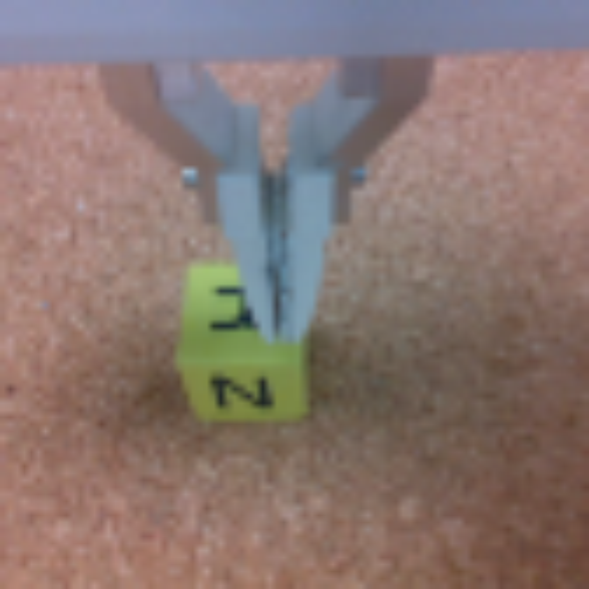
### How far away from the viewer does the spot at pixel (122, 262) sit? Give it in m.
Around 0.264m.

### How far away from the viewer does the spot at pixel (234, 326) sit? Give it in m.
Around 0.205m.

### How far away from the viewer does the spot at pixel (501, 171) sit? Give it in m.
Around 0.278m.

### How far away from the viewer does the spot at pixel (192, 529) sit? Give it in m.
Around 0.210m.

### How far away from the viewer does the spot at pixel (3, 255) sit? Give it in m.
Around 0.269m.

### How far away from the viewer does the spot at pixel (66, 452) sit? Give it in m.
Around 0.225m.

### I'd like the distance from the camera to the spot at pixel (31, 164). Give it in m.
Around 0.295m.

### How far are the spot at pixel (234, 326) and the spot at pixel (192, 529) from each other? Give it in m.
Around 0.059m.

